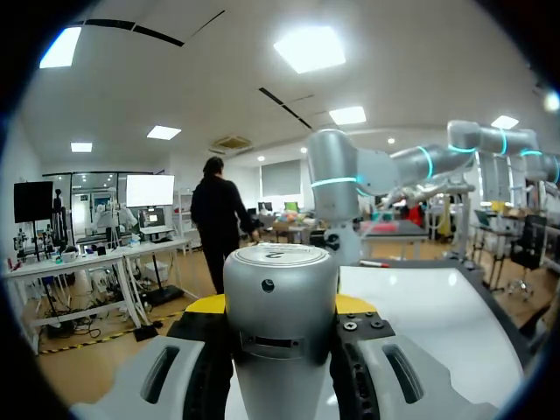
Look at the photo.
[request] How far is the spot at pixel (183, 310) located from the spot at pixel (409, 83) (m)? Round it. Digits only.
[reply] 4.0
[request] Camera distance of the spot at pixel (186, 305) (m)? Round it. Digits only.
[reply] 1.7
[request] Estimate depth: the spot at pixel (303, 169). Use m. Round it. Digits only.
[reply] 5.3
